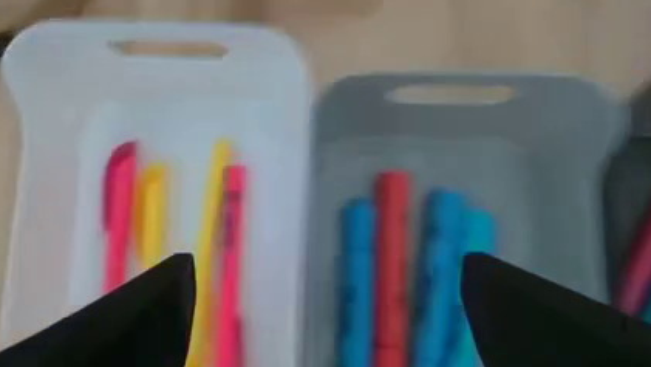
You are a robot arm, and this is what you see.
Operator: which of the point at (x=99, y=85) and the point at (x=537, y=68) does the camera see from farther away
Robot: the point at (x=537, y=68)
Operator: Tell which is farther away: the point at (x=589, y=143) or the point at (x=639, y=129).
Robot: the point at (x=639, y=129)
Operator: What's the depth to the white bin seen at (x=45, y=172), in cm?
Robot: 24.5 cm
Operator: Give me the depth of the point at (x=444, y=64). I need it in cm.
Robot: 30.2 cm
Operator: Tell me the distance between the camera and the point at (x=177, y=82). I need it in cm.
Robot: 27.4 cm
Operator: Looking at this photo, what's the depth of the point at (x=175, y=75), in cm?
Robot: 26.5 cm
